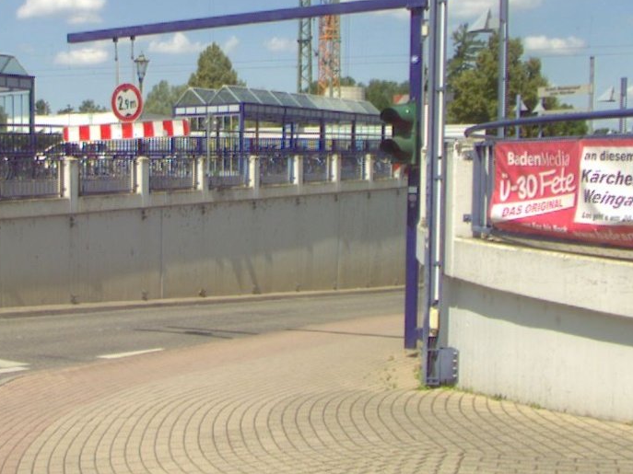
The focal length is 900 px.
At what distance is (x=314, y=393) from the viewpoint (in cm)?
859

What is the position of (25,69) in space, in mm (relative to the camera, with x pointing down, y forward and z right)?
(-4066, 21700, -7210)

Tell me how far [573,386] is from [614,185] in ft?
4.69

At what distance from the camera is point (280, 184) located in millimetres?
28031

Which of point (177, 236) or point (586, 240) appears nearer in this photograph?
point (586, 240)

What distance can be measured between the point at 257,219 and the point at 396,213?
996 centimetres

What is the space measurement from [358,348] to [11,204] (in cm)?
816

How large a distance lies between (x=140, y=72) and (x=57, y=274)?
12.3 m

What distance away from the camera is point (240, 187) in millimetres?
25941

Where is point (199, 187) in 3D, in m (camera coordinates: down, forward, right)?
(-1.26, 23.84, -3.09)

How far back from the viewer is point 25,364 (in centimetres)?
1113

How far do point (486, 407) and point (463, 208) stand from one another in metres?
1.76

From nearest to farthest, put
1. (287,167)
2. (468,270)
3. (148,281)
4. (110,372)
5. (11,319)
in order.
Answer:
(468,270)
(110,372)
(11,319)
(148,281)
(287,167)

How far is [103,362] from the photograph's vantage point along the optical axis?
11.8 m

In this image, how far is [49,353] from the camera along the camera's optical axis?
40.1 feet

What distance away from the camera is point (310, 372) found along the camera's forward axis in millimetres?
10689

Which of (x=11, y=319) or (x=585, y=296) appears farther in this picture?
(x=11, y=319)

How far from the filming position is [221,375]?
32.4 feet

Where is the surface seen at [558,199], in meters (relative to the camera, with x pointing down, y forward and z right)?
(-0.26, 7.18, 1.70)

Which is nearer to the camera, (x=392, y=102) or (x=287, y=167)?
(x=392, y=102)

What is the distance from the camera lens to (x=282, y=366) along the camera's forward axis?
36.7 ft

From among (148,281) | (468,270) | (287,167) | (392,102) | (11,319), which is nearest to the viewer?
(468,270)

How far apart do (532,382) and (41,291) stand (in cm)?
1350
